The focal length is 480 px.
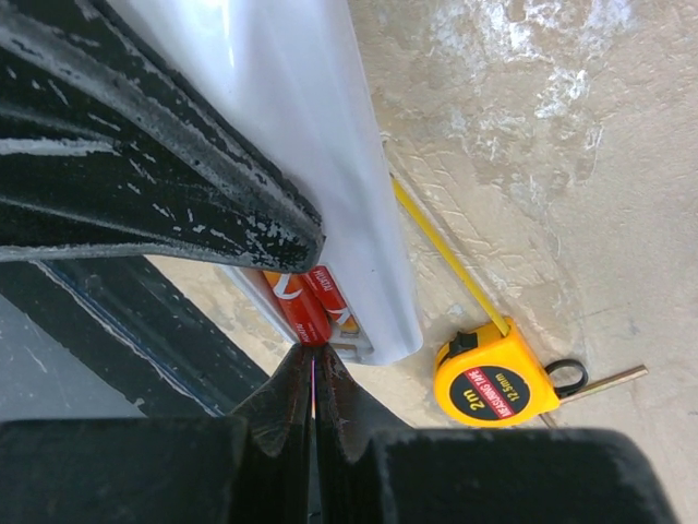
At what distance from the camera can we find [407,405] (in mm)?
293

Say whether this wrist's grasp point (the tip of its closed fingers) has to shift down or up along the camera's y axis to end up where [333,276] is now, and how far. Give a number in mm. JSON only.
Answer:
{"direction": "up", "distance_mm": 25}

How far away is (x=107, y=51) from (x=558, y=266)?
22.1cm

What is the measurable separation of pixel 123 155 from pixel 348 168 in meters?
0.03

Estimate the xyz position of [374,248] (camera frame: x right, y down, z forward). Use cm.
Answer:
(0.5, -0.3, 10.0)

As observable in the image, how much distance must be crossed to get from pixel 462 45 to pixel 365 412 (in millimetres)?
155

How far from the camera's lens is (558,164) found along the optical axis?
0.674 feet

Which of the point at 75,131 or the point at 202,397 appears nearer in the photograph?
the point at 75,131

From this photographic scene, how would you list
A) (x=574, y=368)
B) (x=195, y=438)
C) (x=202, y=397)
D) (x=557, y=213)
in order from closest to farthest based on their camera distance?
1. (x=195, y=438)
2. (x=557, y=213)
3. (x=574, y=368)
4. (x=202, y=397)

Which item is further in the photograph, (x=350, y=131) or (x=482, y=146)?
(x=482, y=146)

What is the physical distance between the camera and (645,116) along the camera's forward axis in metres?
0.19

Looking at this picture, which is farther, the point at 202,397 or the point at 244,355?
the point at 202,397

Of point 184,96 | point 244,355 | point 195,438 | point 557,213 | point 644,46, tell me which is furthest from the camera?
point 244,355

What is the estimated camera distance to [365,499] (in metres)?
0.04

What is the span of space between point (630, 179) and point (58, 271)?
1.002 ft

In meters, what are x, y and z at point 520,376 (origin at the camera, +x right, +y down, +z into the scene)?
(0.086, 0.057, 0.241)

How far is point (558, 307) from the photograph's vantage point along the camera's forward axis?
0.24 meters

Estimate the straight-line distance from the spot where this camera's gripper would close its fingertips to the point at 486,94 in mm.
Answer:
125

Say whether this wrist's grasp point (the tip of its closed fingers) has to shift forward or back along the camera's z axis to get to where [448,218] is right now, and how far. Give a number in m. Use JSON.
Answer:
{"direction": "forward", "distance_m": 0.077}

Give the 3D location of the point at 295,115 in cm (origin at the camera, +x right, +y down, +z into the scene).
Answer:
(-0.8, -2.1, 6.8)

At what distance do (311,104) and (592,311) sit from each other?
0.719 feet

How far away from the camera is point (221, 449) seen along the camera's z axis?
3.1 cm

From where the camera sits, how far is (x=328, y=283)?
0.374 feet

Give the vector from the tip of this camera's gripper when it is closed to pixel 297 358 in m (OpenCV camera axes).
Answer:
(-0.002, -0.003, -0.027)

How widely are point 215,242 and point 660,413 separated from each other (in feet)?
0.94

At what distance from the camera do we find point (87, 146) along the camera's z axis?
0.06 metres

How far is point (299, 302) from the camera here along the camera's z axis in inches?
4.86
